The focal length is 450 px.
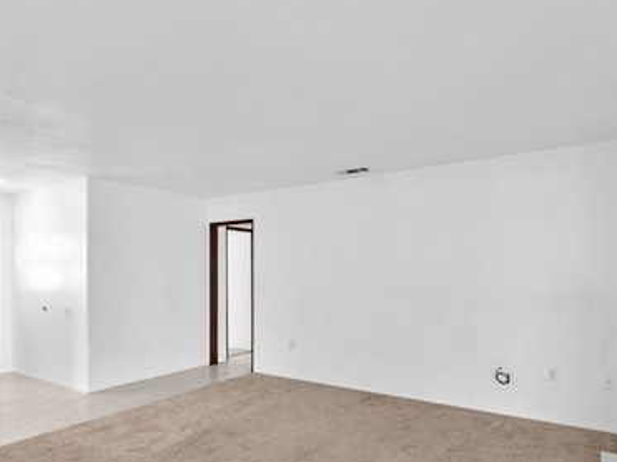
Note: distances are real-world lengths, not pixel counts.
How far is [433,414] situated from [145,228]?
3946 millimetres

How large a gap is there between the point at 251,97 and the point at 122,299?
3.42 meters

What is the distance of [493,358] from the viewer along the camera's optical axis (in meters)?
4.26

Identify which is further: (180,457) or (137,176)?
(137,176)

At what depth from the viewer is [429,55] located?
7.87 ft

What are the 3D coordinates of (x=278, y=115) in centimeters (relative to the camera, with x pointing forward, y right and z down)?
(321, -22, -79)

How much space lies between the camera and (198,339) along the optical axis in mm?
6165

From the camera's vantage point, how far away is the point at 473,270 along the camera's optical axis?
4.45m

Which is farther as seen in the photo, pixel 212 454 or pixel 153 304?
pixel 153 304

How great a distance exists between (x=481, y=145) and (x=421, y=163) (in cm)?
70

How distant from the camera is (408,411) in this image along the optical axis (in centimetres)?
419

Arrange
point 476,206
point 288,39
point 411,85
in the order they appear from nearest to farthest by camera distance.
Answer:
1. point 288,39
2. point 411,85
3. point 476,206

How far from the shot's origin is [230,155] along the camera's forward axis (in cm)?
418

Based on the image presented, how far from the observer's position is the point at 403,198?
4900 millimetres

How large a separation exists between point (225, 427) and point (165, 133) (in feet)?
8.15

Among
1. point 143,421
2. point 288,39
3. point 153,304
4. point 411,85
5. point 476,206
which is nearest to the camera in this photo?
point 288,39

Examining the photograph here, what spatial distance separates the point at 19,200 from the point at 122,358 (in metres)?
2.67

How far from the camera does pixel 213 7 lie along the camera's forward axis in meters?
1.92

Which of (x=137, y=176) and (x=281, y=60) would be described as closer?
(x=281, y=60)

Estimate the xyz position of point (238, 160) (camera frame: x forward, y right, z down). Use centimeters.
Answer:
(436, -69, -66)

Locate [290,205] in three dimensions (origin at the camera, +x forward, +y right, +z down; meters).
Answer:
(5.71, -0.25, -0.30)

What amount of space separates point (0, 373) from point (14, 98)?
4.60 metres

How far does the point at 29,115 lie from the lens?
308 cm
